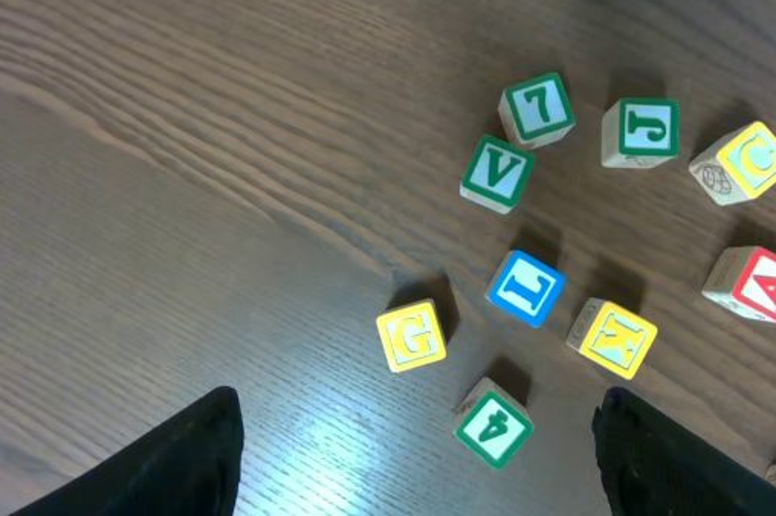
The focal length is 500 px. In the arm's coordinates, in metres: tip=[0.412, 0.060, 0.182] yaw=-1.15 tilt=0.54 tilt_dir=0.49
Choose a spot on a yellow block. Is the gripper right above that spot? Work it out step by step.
Yellow block: pixel (408, 327)
Where the gripper would land: (423, 332)
Gap right in the image ≈ -0.008 m
Gap up in the image ≈ 0.002 m
Image right, in the arm's axes = (cos(yaw), sin(yaw)) = (cos(-1.15), sin(-1.15)) = (0.408, -0.913)
Image up, in the arm's axes = (-sin(yaw), cos(yaw)) = (0.913, 0.408)
Move = gap right × image right + gap up × image up = -0.008 × (0.408, -0.913) + 0.002 × (0.913, 0.408) = (-0.001, 0.008) m
Goal = tip + move = (0.412, 0.060) + (-0.001, 0.008) = (0.411, 0.068) m
Distance to move = √((-0.001)² + 0.008²) = 0.008 m
Lined up (within 0.02 m)? 0.008 < 0.02, so yes
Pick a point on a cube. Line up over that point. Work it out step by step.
Cube: pixel (535, 104)
Where the gripper would land: (423, 332)
Gap right in the image ≈ 0.056 m
Gap up in the image ≈ 0.118 m
Image right, in the arm's axes = (cos(yaw), sin(yaw)) = (cos(-1.15), sin(-1.15)) = (0.408, -0.913)
Image up, in the arm's axes = (-sin(yaw), cos(yaw)) = (0.913, 0.408)
Move = gap right × image right + gap up × image up = 0.056 × (0.408, -0.913) + 0.118 × (0.913, 0.408) = (0.131, -0.003) m
Goal = tip + move = (0.412, 0.060) + (0.131, -0.003) = (0.543, 0.057) m
Distance to move = √(0.131² + (-0.003)²) = 0.131 m
Lined up already (within 0.02 m)? 0.131 ≥ 0.02, so no
